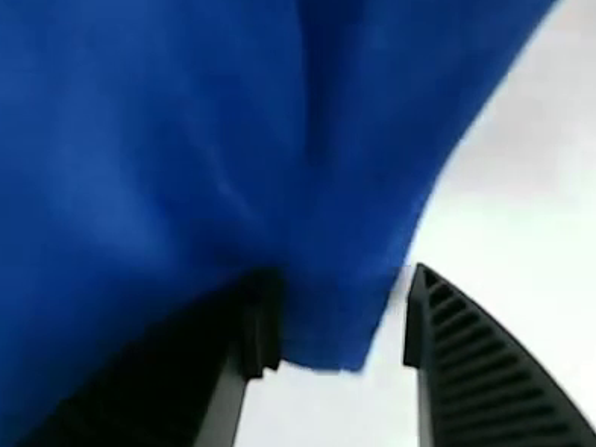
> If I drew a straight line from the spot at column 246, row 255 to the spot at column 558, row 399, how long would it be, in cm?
approx 6.3 cm
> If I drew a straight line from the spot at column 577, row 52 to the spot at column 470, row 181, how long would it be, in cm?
approx 2.7 cm
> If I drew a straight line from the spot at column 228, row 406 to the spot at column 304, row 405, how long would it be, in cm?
approx 3.9 cm
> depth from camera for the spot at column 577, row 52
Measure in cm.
10.6 cm from the camera.
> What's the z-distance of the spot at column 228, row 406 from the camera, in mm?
109 mm or so.
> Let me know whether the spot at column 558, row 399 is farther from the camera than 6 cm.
yes
